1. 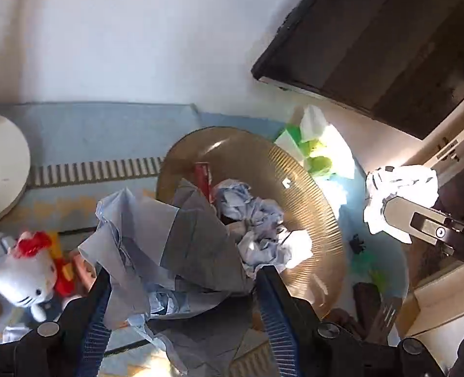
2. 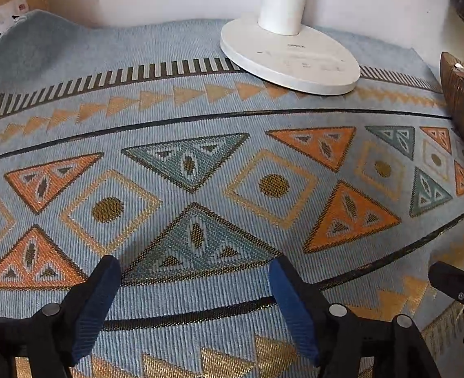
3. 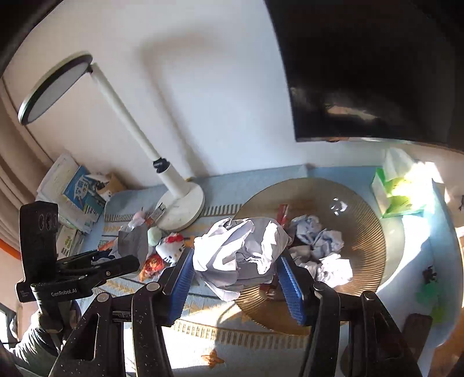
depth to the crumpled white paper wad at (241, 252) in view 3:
10.6cm.
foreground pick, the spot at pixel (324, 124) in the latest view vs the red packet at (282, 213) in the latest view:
The spot at pixel (324, 124) in the latest view.
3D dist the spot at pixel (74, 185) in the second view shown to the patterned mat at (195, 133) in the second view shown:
8.8cm.
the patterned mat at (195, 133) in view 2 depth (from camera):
16.7cm.
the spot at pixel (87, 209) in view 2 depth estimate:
12.8cm.
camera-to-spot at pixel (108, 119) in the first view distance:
37.6cm.
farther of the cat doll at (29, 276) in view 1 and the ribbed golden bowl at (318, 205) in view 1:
The ribbed golden bowl.
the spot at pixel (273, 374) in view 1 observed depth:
31.0cm.
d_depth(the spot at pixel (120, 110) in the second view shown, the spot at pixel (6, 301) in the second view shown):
8.5cm.
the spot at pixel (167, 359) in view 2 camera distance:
9.4cm.
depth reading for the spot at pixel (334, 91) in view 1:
42.4cm.
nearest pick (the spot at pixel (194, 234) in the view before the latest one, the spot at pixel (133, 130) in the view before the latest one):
The spot at pixel (194, 234) in the view before the latest one.
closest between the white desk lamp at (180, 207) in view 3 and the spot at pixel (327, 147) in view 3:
The spot at pixel (327, 147) in view 3.
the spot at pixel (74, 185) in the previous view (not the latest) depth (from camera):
13.5cm.
